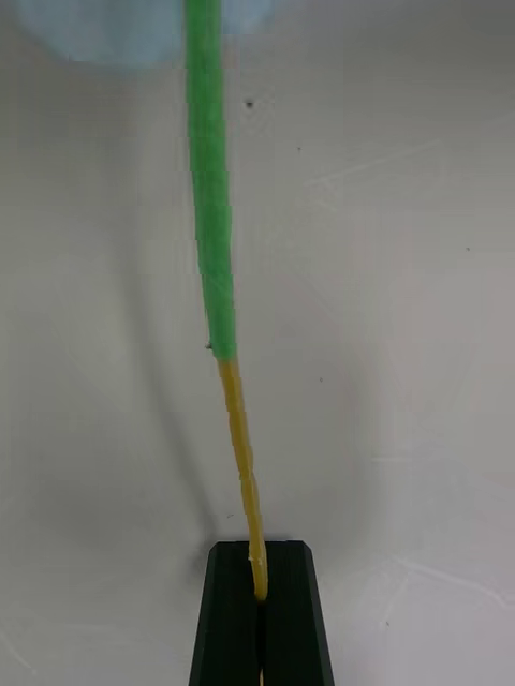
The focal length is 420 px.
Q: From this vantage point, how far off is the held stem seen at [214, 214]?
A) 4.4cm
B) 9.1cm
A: B)
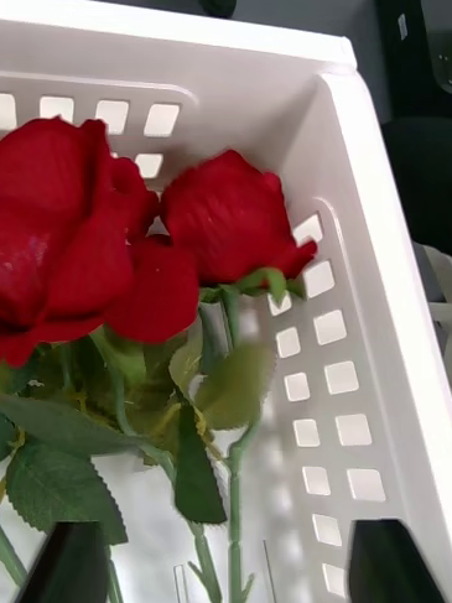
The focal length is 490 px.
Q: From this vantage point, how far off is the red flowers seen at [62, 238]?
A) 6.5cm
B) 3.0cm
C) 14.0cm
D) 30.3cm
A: C)
